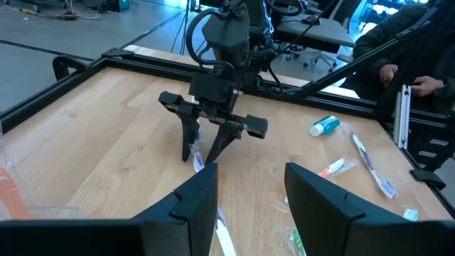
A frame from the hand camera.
**For a grab at the centre of this view, which way would the grab be too far relative to the small blue toothpaste tube seen at column 328, row 124, right or left?**
Left.

**Which of the toothbrush seen at column 386, row 187 or the small blue toothpaste tube seen at column 328, row 124 survives longer if the picture is cropped downward from its top?**
The toothbrush.

